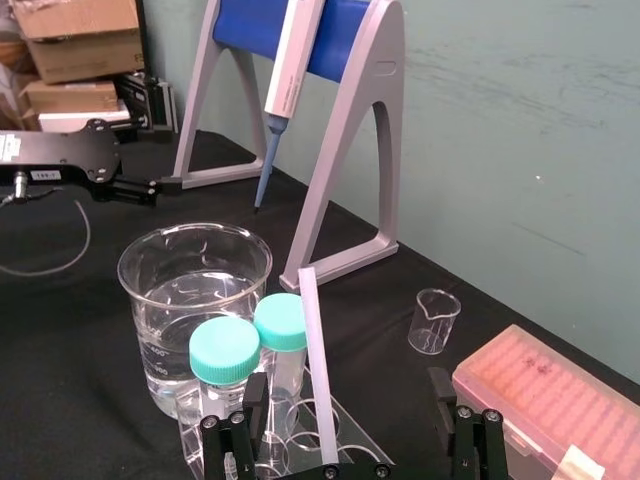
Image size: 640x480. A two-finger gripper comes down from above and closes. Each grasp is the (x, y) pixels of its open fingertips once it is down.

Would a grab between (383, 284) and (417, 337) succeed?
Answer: No

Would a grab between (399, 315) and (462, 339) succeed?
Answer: Yes

